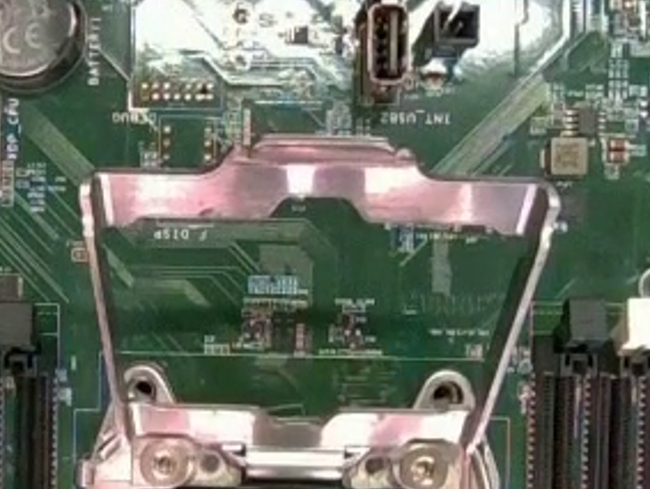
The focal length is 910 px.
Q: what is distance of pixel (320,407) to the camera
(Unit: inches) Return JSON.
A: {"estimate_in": 6.5}
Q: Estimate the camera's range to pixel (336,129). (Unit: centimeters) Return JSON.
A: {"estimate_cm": 16.9}
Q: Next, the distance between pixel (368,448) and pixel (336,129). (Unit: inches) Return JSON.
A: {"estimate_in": 2.3}
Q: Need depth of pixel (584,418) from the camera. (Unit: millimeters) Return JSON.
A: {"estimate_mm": 166}
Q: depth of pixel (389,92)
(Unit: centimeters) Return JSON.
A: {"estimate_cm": 16.6}
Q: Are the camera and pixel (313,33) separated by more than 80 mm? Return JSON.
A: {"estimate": true}
